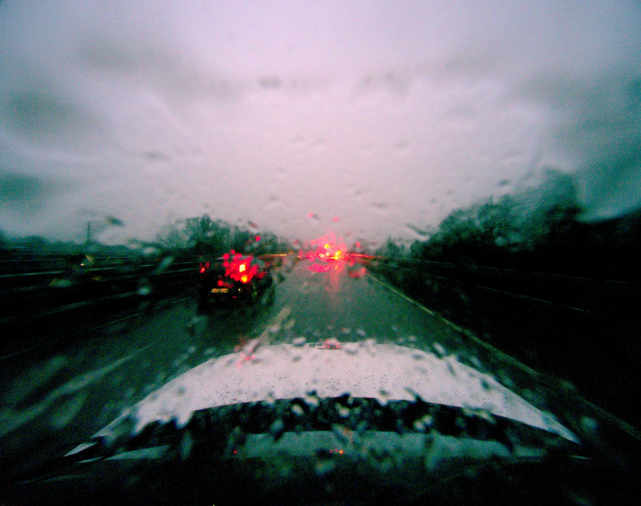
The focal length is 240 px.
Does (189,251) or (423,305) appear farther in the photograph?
(423,305)

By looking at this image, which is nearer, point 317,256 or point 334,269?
point 334,269

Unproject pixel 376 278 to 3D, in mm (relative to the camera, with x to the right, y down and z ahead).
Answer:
(2947, 1524, 13777)

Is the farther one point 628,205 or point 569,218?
point 569,218

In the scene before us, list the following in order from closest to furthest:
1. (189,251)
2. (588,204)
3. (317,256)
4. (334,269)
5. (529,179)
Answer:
(189,251) < (588,204) < (529,179) < (334,269) < (317,256)

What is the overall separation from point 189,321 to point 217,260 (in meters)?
1.50

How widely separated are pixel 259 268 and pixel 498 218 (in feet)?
34.2

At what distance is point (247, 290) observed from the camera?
250 inches

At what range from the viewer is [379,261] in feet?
58.9

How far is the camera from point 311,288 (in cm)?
1029

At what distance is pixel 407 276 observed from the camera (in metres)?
11.3

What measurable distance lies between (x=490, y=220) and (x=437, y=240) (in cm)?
441

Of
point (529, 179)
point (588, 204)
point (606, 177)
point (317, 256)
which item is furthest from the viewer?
point (317, 256)

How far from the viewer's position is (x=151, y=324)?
5.24 m

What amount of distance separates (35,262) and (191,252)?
47.0 feet

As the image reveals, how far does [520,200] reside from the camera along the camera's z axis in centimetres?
1107

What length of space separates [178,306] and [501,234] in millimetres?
11141

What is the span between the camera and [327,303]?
7.04 metres

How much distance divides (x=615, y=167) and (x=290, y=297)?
1238 cm

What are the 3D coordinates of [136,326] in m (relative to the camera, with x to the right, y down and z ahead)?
(-3.95, 1.54, 5.02)

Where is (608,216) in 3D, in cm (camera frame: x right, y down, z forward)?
(838, -102, 709)

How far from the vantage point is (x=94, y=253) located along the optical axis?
68.2 ft

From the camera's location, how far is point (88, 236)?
2041 cm
